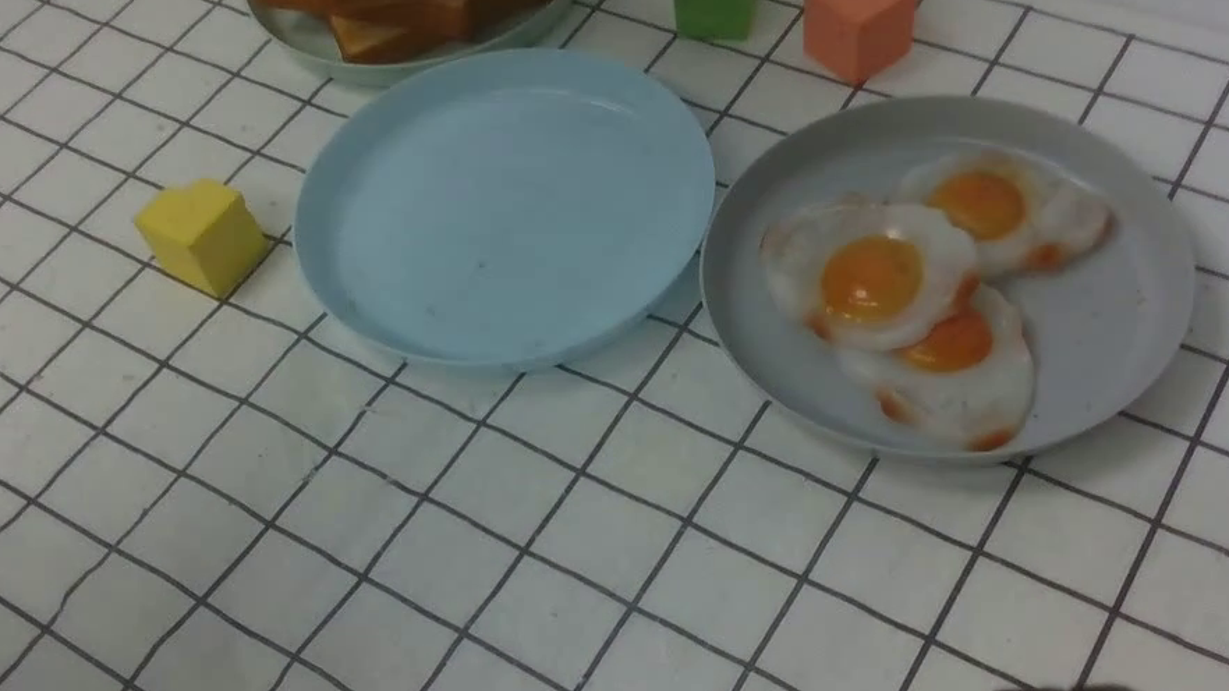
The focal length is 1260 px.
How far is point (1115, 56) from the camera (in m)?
0.572
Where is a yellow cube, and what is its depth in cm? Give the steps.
Location: (197, 224)
Edges: (160, 191), (244, 275)
Size in the image = sqrt((244 - 160)^2 + (275 - 191)^2) = 119 px
Actual size ≈ 5.0 cm
Depth = focal length * actual size / size in the image = 1260 * 5.0 / 119 = 52.9 cm
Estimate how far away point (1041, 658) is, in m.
0.427
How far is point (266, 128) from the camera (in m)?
0.627
